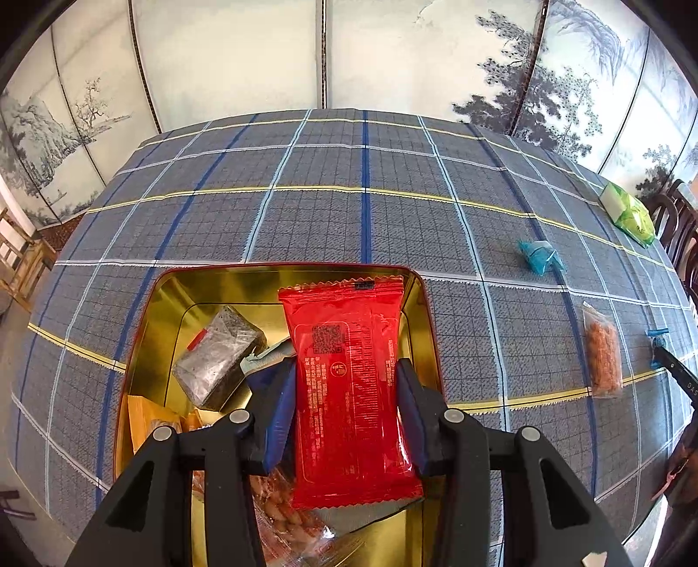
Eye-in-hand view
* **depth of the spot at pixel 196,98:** 48 cm
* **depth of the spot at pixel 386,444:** 9 cm
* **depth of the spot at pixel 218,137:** 37 cm
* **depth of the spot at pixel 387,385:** 11 cm
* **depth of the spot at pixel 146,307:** 14 cm
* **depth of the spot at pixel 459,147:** 36 cm
